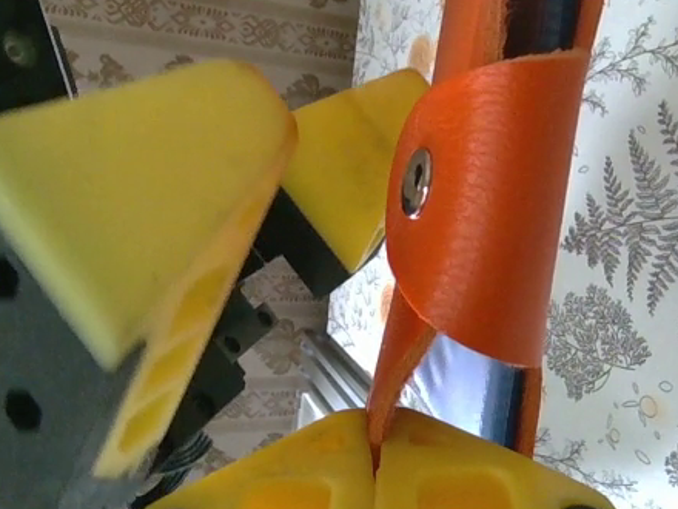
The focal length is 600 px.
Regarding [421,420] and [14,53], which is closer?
[421,420]

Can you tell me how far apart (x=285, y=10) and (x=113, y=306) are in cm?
63.5

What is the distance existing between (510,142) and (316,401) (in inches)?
24.74

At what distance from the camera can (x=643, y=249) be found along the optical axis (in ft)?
0.859

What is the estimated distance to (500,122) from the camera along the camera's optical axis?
0.066 metres

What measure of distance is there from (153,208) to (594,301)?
0.264 metres

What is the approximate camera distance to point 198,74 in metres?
0.078

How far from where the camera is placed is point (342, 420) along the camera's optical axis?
3.43 inches

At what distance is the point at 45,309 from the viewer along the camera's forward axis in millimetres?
70

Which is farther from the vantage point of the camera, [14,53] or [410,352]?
[14,53]

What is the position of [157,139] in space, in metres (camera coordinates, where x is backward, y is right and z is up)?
(-0.074, -0.022, 0.014)

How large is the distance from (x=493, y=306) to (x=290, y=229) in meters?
0.128

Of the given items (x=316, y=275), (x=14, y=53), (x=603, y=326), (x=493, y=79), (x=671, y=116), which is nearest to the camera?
(x=493, y=79)

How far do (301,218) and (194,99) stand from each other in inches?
4.46

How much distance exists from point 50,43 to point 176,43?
48.1cm

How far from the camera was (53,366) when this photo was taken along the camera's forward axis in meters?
0.072

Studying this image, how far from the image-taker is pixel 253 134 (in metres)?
0.078

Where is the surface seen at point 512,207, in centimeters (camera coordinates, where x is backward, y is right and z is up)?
(-6.8, 2.0, 0.5)

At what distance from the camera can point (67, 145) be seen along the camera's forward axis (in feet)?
0.231

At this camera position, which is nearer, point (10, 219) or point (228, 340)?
point (10, 219)

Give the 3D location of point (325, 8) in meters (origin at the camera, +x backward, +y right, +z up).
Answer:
(-0.655, -0.015, 0.274)

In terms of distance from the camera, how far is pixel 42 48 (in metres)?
0.164

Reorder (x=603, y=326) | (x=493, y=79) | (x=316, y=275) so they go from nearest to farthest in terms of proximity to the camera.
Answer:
(x=493, y=79)
(x=316, y=275)
(x=603, y=326)
